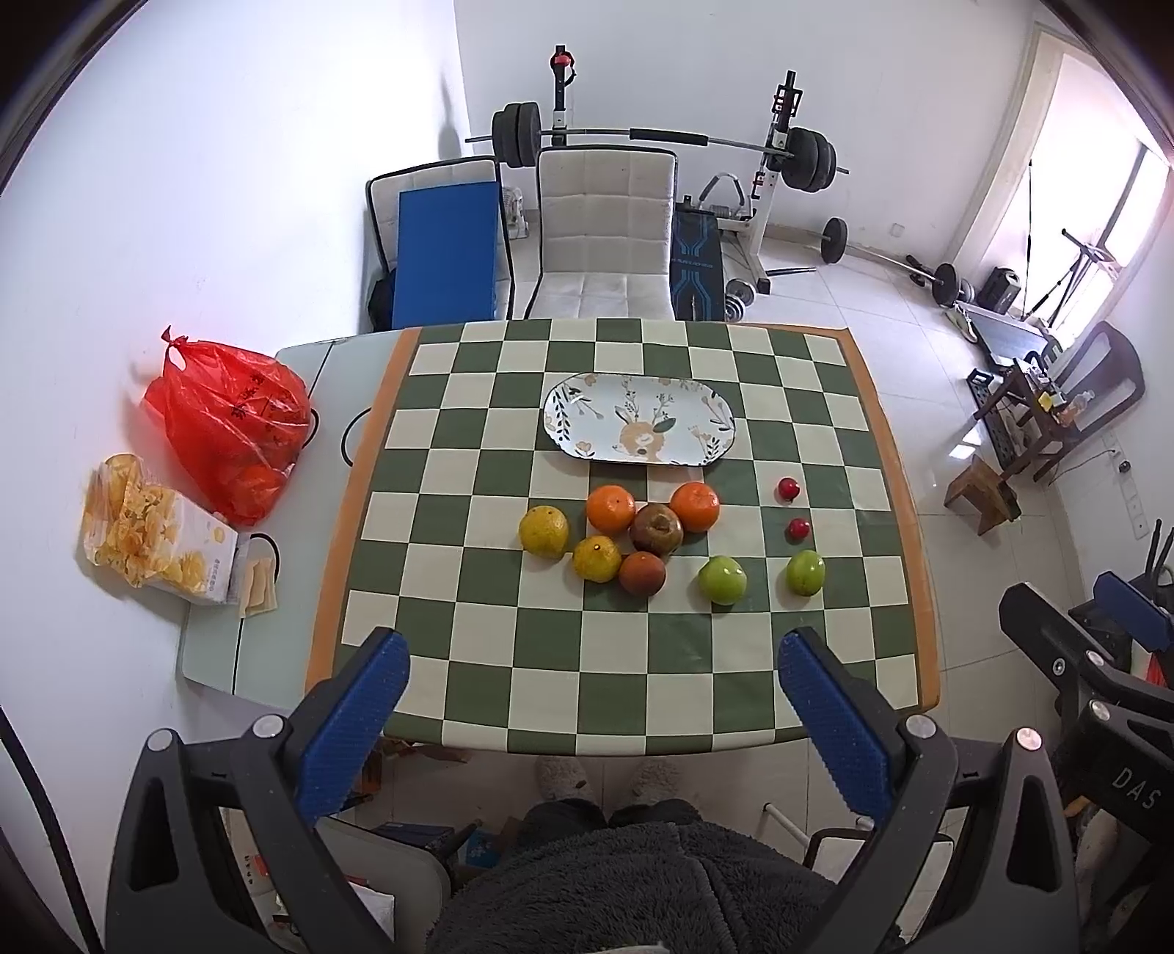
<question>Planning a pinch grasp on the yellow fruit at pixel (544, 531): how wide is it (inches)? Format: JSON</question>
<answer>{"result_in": 2.4}</answer>
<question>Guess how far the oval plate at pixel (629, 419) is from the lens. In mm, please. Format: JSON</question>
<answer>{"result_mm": 650}</answer>
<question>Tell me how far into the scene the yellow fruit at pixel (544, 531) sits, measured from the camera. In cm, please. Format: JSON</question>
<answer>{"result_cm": 52.3}</answer>
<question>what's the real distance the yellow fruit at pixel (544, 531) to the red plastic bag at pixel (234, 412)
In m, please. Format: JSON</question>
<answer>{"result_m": 0.488}</answer>
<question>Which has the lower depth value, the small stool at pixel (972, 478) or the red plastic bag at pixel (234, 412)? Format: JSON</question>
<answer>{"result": "red plastic bag"}</answer>
